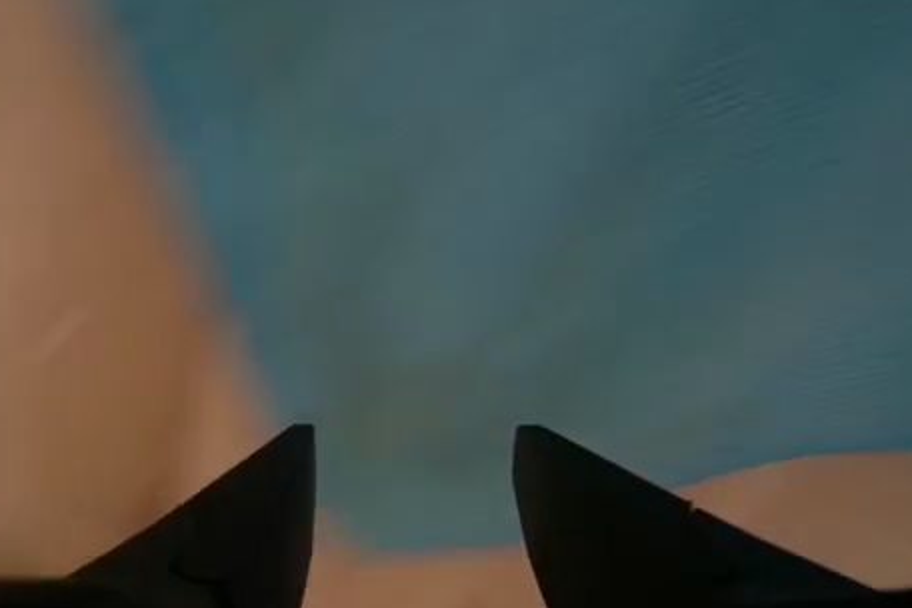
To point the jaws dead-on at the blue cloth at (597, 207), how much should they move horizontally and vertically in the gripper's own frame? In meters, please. To center the blue cloth at (597, 207) on the tool axis, the gripper moves 0.035 m right and 0.038 m up.
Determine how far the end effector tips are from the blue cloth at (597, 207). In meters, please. The blue cloth at (597, 207) lies roughly 0.060 m from the fingertips.
